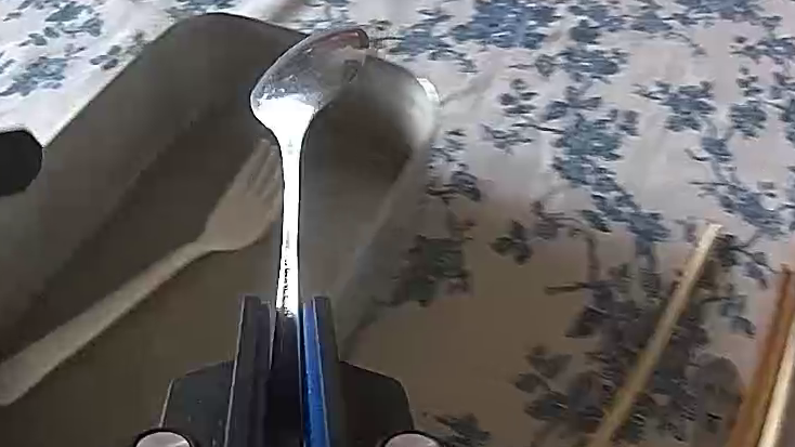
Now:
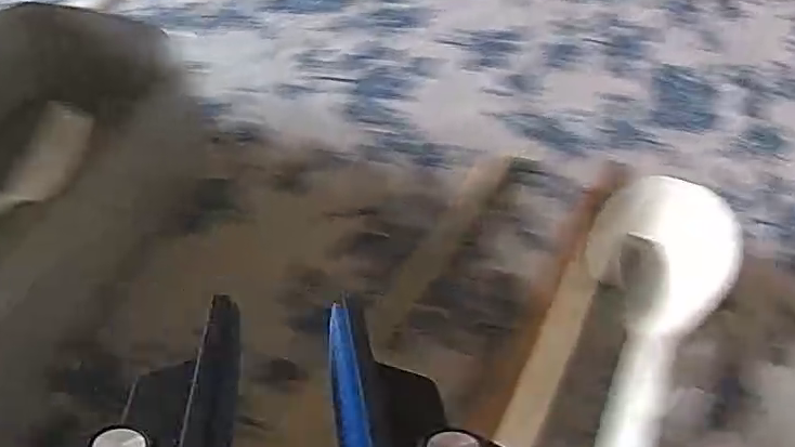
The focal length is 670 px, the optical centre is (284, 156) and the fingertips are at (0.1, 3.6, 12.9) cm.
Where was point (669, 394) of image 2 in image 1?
out of view
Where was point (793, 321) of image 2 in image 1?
out of view
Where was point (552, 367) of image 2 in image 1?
out of view
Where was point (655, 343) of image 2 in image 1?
out of view
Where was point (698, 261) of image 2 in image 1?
out of view
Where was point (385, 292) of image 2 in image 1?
[615, 376]
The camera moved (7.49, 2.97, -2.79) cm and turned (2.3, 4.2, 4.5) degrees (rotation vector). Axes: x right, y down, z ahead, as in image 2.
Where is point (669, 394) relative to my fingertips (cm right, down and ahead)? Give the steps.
In image 1: out of view, so can't triangulate
Depth by eye ~ 20.8 cm
Right of the camera ~ 14.4 cm
Down from the camera ~ 8.9 cm
From the fingertips = (right, down, depth) - fingertips = (14.4, 8.9, 20.8) - (0.1, 3.6, 12.9) = (14.3, 5.3, 7.9) cm
If I closed now, would that point be between the fingertips? no
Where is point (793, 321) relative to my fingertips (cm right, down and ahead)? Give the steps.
In image 1: out of view, so can't triangulate
Depth by eye ~ 22.0 cm
Right of the camera ~ 21.9 cm
Down from the camera ~ 7.2 cm
From the fingertips = (right, down, depth) - fingertips = (21.9, 7.2, 22.0) - (0.1, 3.6, 12.9) = (21.8, 3.6, 9.1) cm
If I closed now, would that point be between the fingertips? no
